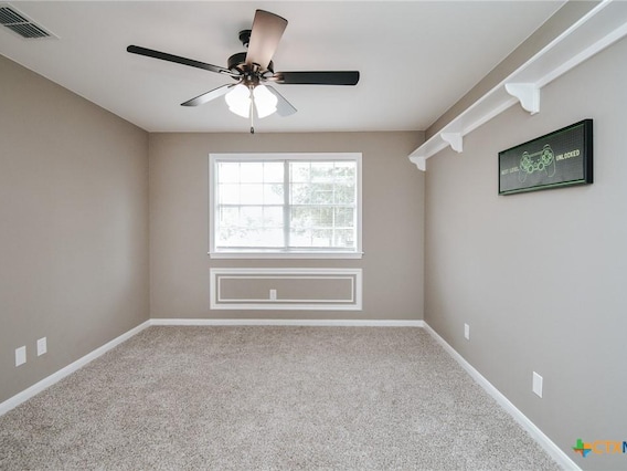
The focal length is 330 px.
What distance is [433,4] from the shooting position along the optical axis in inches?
70.2

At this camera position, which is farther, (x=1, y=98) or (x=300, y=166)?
(x=300, y=166)

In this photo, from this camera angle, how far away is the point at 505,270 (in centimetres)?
237

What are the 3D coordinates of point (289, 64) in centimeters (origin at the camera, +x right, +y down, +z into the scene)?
(-18, -128, 246)

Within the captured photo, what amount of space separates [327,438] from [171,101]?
124 inches

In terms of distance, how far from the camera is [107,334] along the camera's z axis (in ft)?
11.3

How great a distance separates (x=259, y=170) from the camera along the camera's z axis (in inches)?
172

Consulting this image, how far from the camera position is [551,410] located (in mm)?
1890

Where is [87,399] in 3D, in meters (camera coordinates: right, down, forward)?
(-1.69, 1.23, 2.46)

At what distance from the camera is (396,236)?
423 centimetres

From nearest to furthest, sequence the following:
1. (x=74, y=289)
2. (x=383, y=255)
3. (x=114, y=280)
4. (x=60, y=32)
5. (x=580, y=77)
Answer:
1. (x=580, y=77)
2. (x=60, y=32)
3. (x=74, y=289)
4. (x=114, y=280)
5. (x=383, y=255)

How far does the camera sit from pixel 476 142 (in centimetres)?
277

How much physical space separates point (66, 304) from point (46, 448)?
4.32 feet

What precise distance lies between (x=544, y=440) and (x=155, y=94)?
3.92m

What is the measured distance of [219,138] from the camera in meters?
4.28

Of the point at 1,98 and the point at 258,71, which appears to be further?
the point at 1,98

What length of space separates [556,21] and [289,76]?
1.53 meters

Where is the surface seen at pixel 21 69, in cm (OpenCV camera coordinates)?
(-217, -124, 244)

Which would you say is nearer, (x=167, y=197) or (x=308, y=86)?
(x=308, y=86)

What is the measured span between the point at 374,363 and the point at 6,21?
3.62 m

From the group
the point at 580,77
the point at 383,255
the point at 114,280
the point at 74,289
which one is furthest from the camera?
the point at 383,255

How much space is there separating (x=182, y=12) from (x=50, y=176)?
6.05 feet

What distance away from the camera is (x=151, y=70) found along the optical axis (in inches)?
100
